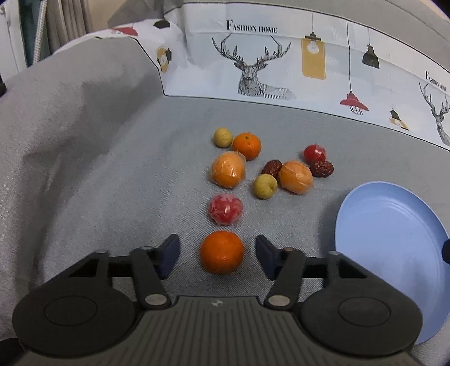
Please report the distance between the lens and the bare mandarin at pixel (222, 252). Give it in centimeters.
15 centimeters.
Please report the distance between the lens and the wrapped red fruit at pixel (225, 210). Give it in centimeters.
19 centimeters.
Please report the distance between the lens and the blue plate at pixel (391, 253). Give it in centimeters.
16 centimeters.
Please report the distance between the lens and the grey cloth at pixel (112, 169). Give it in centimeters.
26 centimeters.
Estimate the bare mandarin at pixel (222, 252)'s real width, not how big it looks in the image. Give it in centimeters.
4 centimeters.
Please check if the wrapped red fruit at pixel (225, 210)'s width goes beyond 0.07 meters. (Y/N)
N.
